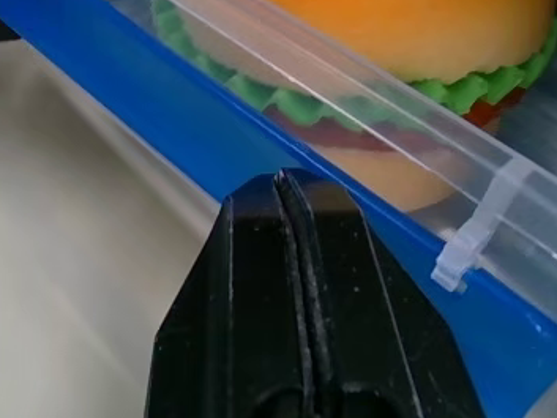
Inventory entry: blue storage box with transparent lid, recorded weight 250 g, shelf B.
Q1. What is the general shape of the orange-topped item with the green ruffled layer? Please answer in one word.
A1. Round

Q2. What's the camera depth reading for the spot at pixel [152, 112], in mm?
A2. ~135 millimetres

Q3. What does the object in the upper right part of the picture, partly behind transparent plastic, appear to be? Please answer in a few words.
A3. A toy hamburger

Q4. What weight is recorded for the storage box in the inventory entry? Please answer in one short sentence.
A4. The recorded weight is 250 g.

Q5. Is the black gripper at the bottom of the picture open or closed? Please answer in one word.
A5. Closed

